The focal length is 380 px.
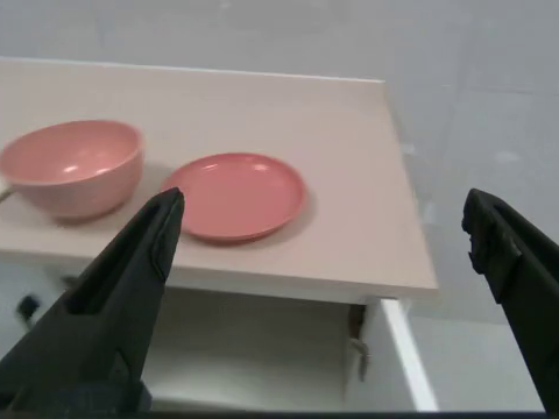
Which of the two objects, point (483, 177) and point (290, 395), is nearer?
point (290, 395)

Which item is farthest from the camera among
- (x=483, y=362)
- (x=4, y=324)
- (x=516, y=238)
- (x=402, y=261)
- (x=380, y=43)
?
(x=483, y=362)

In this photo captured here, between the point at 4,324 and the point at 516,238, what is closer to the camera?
the point at 516,238

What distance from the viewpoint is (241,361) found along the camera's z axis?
0.652m

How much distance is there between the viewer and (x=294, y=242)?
40.4cm

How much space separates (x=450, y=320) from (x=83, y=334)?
1282 millimetres

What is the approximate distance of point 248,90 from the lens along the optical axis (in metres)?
0.682

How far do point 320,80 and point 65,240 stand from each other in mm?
509

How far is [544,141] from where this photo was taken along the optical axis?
34.10 inches

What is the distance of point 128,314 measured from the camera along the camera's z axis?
0.265 feet

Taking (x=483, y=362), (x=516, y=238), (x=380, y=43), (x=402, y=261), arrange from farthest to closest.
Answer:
(x=483, y=362) → (x=380, y=43) → (x=402, y=261) → (x=516, y=238)

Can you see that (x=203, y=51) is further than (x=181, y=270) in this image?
Yes

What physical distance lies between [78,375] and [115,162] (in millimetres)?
441

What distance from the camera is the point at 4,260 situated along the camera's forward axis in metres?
0.426

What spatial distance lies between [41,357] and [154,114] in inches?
23.08

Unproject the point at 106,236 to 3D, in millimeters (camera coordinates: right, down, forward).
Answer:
(-185, 29, 415)

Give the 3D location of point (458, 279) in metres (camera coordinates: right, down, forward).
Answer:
(0.540, 0.214, 1.120)

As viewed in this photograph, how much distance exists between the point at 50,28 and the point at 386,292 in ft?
3.105

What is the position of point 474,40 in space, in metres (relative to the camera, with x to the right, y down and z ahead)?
(0.399, -0.348, 0.753)

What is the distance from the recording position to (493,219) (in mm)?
101

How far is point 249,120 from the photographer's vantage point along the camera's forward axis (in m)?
0.590

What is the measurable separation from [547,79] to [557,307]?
0.924 m

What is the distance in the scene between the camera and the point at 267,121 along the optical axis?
0.586m
